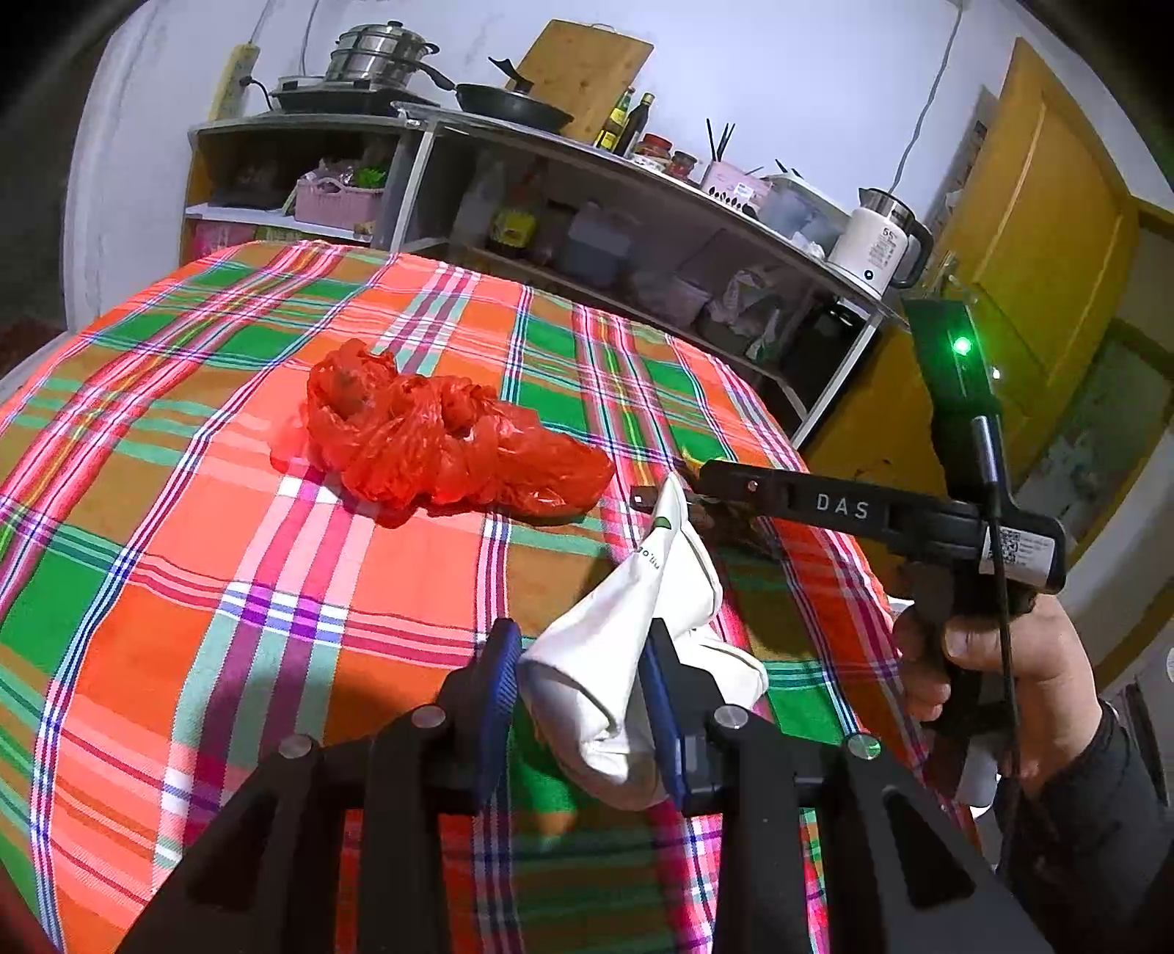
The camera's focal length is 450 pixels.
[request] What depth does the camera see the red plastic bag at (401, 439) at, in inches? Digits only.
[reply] 5.3
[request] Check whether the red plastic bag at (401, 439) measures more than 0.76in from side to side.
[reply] yes
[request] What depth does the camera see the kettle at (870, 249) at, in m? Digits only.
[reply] 0.654
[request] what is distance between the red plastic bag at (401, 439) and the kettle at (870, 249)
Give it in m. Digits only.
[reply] 0.967
